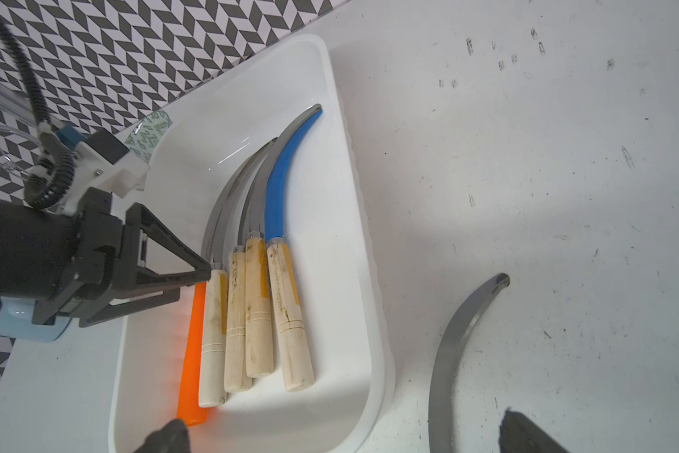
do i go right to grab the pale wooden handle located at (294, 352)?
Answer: No
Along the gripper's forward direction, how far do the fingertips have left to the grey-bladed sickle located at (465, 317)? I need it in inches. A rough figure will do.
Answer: Roughly 4 inches.
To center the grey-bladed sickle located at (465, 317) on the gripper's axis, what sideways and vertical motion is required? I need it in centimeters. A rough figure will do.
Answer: Move 10 centimeters right and 4 centimeters down.
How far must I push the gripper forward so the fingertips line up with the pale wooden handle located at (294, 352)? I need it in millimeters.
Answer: 125 millimeters along the approach axis.
